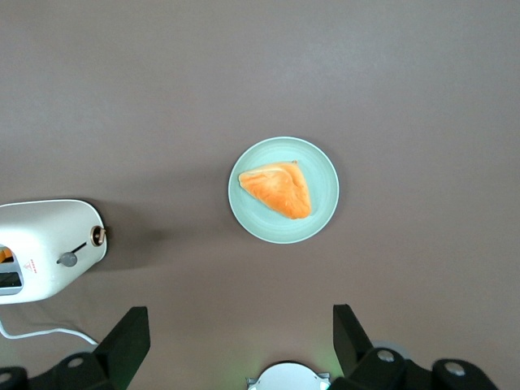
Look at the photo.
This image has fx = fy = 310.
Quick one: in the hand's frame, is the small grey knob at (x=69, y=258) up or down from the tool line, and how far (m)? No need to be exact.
0.09 meters down
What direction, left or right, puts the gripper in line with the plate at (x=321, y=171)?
right
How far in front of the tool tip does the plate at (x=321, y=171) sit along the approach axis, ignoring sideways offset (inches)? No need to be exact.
about 17 inches
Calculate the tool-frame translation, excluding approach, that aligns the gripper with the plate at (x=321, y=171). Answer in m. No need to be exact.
0.11 meters to the right and 0.04 meters up
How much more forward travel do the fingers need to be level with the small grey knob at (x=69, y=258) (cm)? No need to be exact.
about 32 centimeters
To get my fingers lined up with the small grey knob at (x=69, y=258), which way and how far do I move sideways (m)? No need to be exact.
0.29 meters to the left
